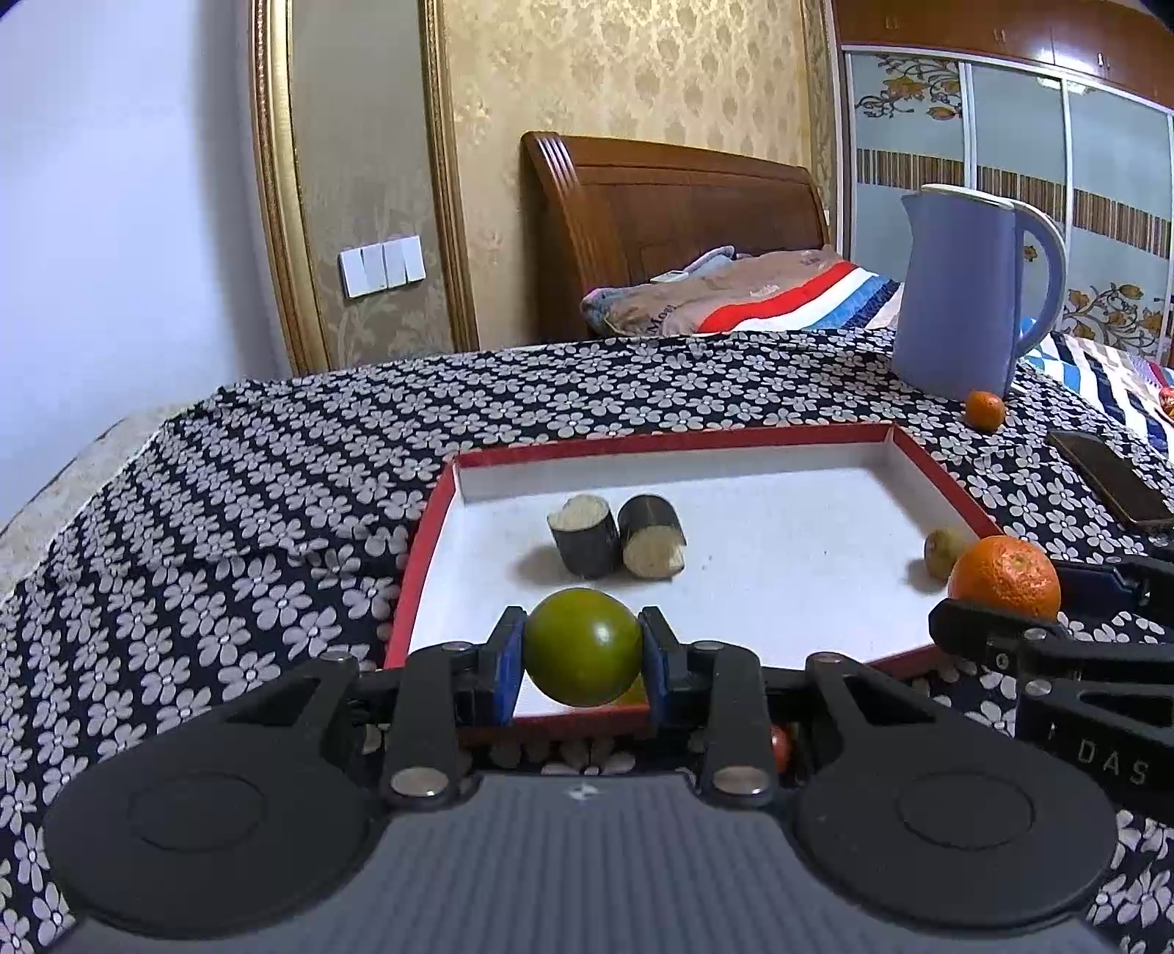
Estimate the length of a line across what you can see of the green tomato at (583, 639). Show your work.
Actual size ≈ 3.2 cm
Endpoints: (578, 708), (587, 588)
Size in pixels = √((587 − 578)² + (708 − 588)²) = 120 px
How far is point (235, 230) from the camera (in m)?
0.77
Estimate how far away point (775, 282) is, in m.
1.42
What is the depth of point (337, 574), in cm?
31.1
